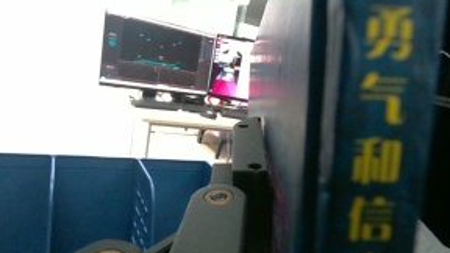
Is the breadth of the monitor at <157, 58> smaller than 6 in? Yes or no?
no
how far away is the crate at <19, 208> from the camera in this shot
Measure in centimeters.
Looks like 33.2 cm.
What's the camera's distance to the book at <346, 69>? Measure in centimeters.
Looks like 4.7 cm.
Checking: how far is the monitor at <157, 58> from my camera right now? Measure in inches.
I'd estimate 68.2 in.
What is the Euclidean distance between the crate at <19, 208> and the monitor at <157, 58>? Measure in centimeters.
Estimated: 152.1 cm.
